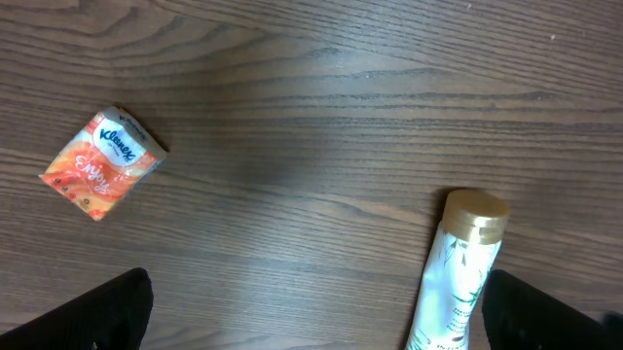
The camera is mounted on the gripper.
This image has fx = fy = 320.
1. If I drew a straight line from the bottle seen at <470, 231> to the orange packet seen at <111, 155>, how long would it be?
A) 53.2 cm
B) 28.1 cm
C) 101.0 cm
B
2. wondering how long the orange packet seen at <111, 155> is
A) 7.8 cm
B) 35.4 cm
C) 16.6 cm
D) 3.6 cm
A
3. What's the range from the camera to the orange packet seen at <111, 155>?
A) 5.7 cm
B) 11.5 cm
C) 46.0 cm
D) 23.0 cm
D
